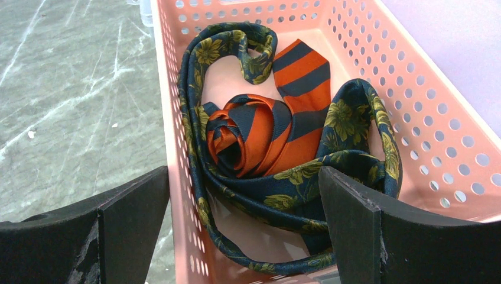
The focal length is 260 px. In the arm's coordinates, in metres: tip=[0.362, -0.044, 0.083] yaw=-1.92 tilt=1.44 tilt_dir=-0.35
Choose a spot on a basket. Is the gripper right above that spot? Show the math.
Basket: at (350, 29)
Going straight down, the gripper lands at: (245, 196)
Gap right in the image ≈ 0.107 m
Gap up in the image ≈ 0.180 m
Image right, in the arm's axes = (cos(yaw), sin(yaw)) = (cos(-1.92), sin(-1.92)) = (-0.342, -0.940)
Image up, in the arm's axes = (-sin(yaw), cos(yaw)) = (0.940, -0.342)
Move = gap right * image right + gap up * image up = 0.107 * (-0.342, -0.940) + 0.180 * (0.940, -0.342) = (0.133, -0.162) m
New position = tip + move = (0.362, -0.044) + (0.133, -0.162) = (0.495, -0.206) m
Length of the move = sqrt(0.133^2 + (-0.162)^2) = 0.210 m
Lined up (within 0.02 m)? 0.210 >= 0.02, so no
